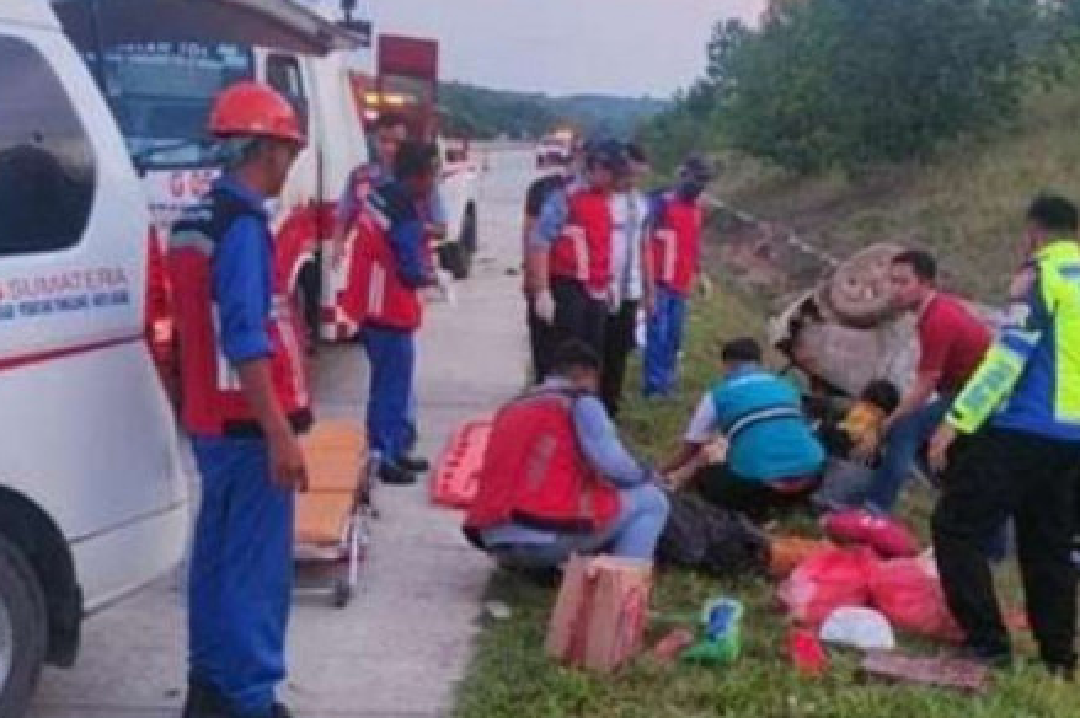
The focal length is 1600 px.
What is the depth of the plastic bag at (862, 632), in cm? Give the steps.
Opposite edges: (818, 631), (896, 639)
Physical size ≈ 29.0 cm
Size in pixels = sqrt((896 - 818)^2 + (639 - 631)^2) = 78 px
Distance = focal length * physical size / size in pixels = 1600 * 29.0 / 78 = 594.9 cm
